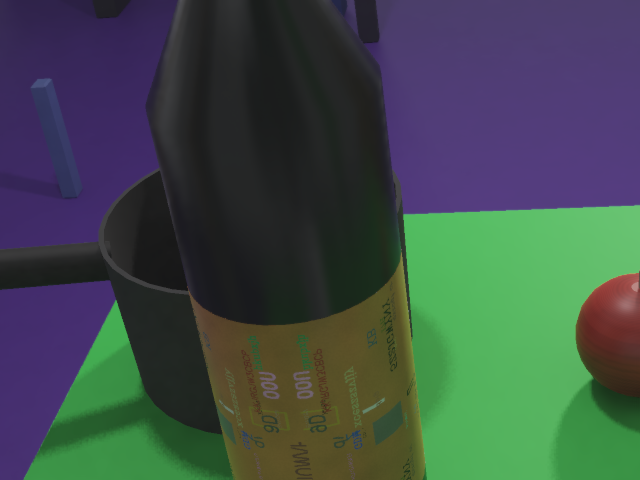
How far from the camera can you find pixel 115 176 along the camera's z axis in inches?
92.43

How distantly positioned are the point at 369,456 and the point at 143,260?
261 mm

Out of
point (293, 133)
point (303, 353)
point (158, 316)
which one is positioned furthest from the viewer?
point (158, 316)

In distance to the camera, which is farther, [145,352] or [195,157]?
[145,352]

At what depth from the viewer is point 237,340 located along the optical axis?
42.2cm

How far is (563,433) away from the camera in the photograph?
0.564m

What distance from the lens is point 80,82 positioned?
2.827 meters

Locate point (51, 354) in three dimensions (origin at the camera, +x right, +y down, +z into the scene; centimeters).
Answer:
(-44.5, 19.0, 182.6)

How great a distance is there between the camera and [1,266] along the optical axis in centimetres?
58.3

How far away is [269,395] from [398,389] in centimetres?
5.6

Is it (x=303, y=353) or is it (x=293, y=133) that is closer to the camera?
(x=293, y=133)

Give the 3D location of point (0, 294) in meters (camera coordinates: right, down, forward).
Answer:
(-0.582, 0.099, 2.007)

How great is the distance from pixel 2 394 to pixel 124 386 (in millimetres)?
1183

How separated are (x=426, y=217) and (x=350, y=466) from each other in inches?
13.17

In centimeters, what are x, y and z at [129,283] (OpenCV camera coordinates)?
(-9.8, 2.2, 56.7)

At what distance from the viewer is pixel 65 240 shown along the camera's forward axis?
7.031ft

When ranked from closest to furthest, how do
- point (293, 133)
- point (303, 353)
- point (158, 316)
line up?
1. point (293, 133)
2. point (303, 353)
3. point (158, 316)

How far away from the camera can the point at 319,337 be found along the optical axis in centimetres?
41.5

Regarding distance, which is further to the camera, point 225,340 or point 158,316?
point 158,316

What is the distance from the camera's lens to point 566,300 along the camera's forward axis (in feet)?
2.162

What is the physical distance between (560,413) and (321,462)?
180 mm

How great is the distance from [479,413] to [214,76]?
286 millimetres

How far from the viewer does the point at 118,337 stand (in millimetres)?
689
